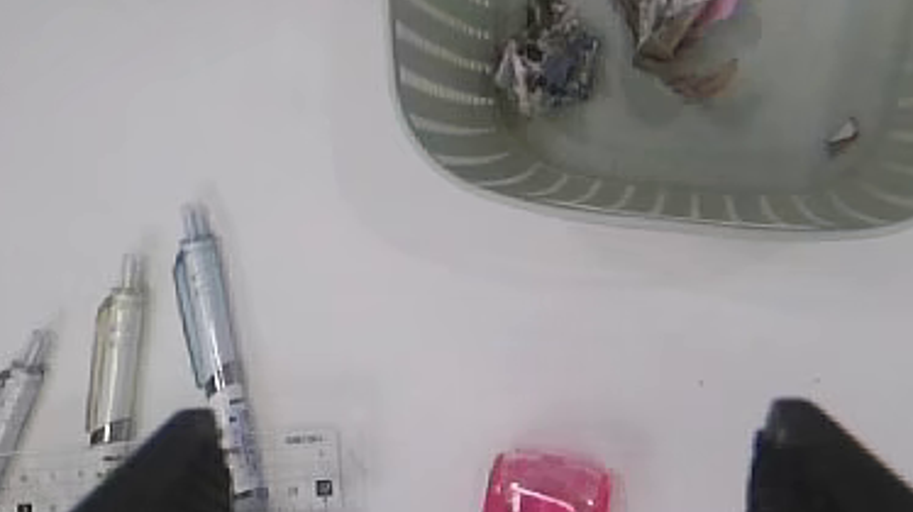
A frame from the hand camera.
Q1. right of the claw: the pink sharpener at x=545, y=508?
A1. Yes.

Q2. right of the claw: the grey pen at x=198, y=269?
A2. No.

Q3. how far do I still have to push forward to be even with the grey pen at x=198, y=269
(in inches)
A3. 9.8 inches.

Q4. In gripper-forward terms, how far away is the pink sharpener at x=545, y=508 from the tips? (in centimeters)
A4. 18.7 centimeters.

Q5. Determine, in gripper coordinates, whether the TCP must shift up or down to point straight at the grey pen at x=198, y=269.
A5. Down.

